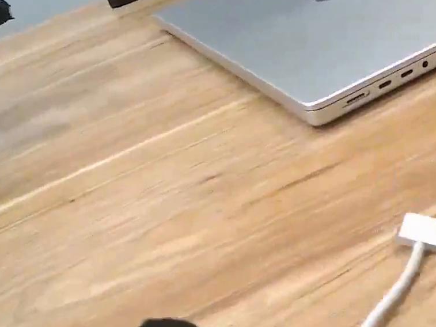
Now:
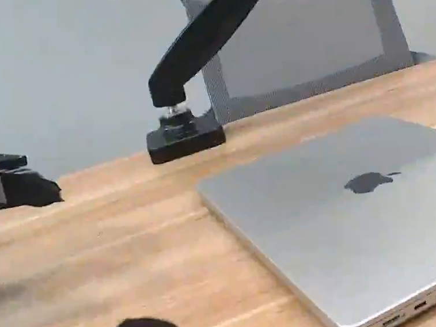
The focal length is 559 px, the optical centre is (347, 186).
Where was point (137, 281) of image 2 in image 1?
[97, 104]
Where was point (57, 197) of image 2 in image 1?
[7, 19]
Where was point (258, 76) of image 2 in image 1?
out of view
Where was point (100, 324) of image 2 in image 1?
[62, 141]
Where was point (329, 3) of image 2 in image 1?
out of view
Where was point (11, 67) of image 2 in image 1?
out of view
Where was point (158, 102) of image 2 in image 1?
out of view
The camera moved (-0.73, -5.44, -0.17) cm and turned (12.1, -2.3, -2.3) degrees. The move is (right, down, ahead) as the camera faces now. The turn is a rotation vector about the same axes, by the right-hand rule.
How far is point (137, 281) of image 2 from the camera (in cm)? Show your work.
In image 1: (97, 104)
Lens distortion: too large to triangulate
Depth by eye ~ 42.0 cm
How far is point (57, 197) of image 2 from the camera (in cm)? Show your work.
In image 1: (7, 19)
Lens distortion: too large to triangulate
Depth by eye ~ 40.1 cm
